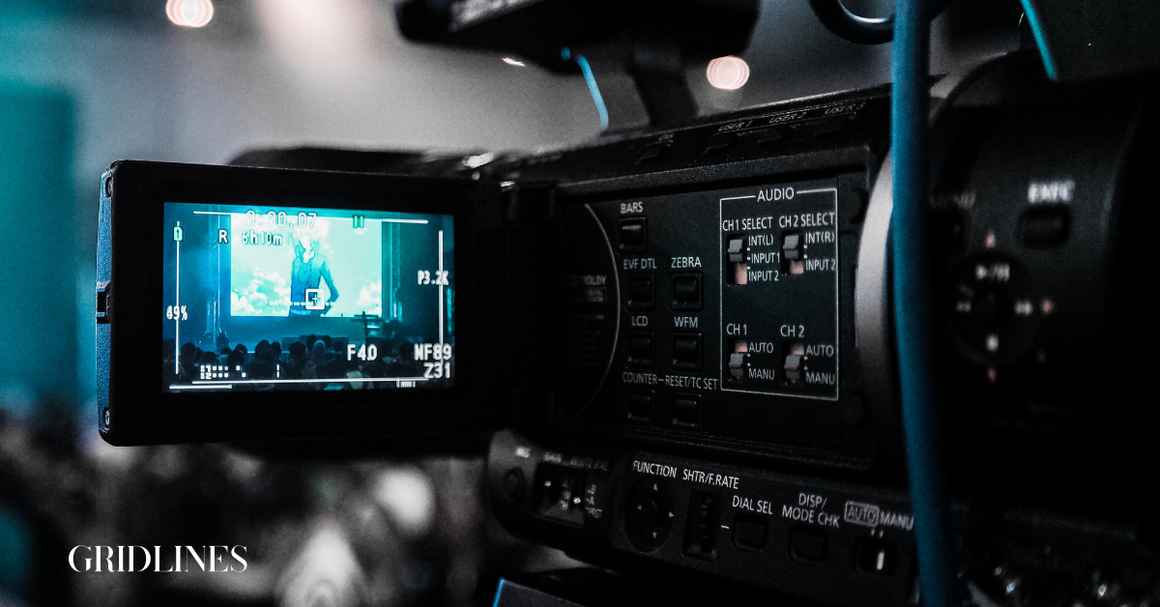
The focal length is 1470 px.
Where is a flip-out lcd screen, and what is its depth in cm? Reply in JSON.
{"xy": [306, 300], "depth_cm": 39.8}
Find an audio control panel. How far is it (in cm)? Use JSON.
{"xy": [720, 312], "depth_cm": 36.8}
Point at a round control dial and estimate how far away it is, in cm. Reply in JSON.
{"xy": [993, 310], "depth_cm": 29.5}
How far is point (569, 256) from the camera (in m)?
0.42
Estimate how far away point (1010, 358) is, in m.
0.29
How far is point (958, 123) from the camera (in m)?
0.31
